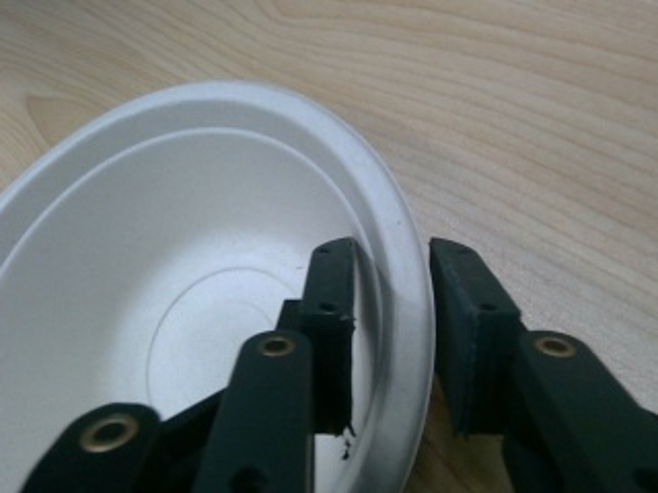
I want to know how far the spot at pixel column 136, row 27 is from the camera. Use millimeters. Roughly 225 mm from the viewpoint.
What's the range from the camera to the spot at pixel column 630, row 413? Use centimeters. It's roughly 5.1 cm from the lens.
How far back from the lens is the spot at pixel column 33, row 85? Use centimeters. 23.4 cm or so.
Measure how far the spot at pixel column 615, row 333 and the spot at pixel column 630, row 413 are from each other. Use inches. approx 2.7 in
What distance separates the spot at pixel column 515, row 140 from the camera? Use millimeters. Roughly 137 mm from the viewpoint.
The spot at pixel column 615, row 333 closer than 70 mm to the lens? no
